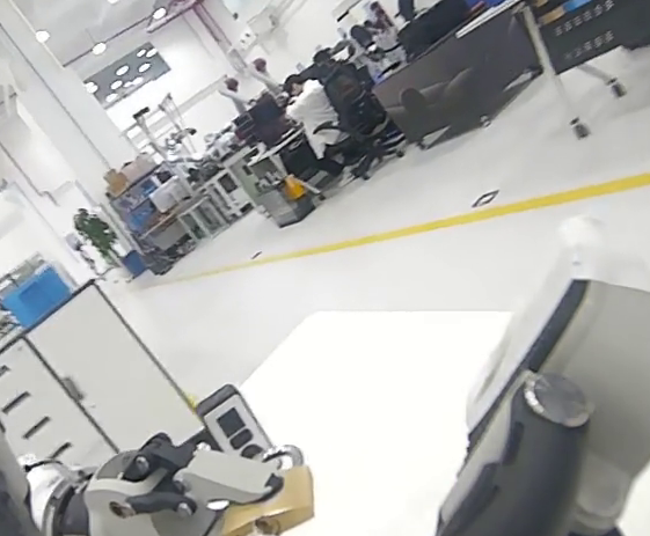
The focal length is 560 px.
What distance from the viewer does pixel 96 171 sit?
543.5 cm

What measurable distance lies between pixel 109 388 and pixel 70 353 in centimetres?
25.3

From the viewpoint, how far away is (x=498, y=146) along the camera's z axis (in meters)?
3.566

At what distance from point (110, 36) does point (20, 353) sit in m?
4.727

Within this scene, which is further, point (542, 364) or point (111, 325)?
point (111, 325)

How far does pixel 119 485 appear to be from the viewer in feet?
0.963

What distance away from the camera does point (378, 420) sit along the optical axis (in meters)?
0.595

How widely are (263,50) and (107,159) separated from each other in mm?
2140

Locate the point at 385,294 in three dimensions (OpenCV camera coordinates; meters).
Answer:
(0.302, 0.120, 2.767)

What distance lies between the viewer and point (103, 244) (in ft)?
19.149

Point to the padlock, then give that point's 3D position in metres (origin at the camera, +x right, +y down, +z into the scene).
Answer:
(285, 494), at (-0.016, 0.104, 0.262)

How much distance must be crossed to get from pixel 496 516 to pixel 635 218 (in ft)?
7.323

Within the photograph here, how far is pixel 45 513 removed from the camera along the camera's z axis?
0.330m

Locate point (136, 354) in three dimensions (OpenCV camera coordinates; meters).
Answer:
(-0.870, 0.421, 2.587)

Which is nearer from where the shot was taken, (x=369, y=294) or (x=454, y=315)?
(x=454, y=315)

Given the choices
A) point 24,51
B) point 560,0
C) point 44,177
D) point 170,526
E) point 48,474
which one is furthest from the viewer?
point 44,177

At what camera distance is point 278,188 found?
17.556 ft

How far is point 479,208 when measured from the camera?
296.7cm
